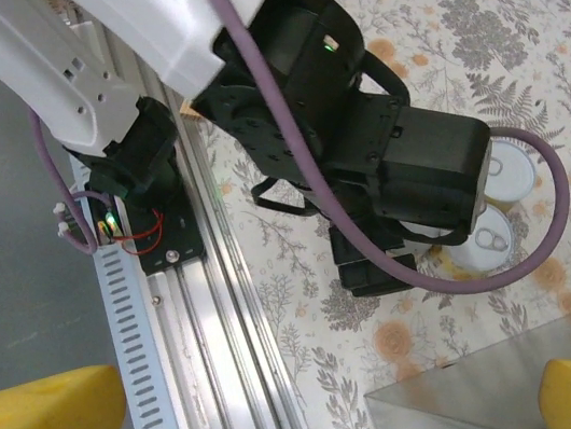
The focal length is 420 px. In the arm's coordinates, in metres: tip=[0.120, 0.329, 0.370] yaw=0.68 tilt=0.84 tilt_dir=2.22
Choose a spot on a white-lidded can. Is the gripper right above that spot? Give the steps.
White-lidded can: pixel (488, 249)
Where the gripper would land: (318, 395)
Gap right in the image ≈ 0.169 m
Gap up in the image ≈ 0.132 m
Image right, in the arm's axes = (cos(yaw), sin(yaw)) = (cos(0.68), sin(0.68)) = (0.778, 0.629)
Image up, in the arm's axes = (-sin(yaw), cos(yaw)) = (-0.629, 0.778)
Move = gap right × image right + gap up × image up = 0.169 × (0.778, 0.629) + 0.132 × (-0.629, 0.778) = (0.048, 0.209) m
Goal = tip + move = (0.120, 0.329) + (0.048, 0.209) = (0.168, 0.538) m
Length of the move = √(0.048² + 0.209²) = 0.214 m
Lined up (within 0.02 m)? 0.214 ≥ 0.02, so no
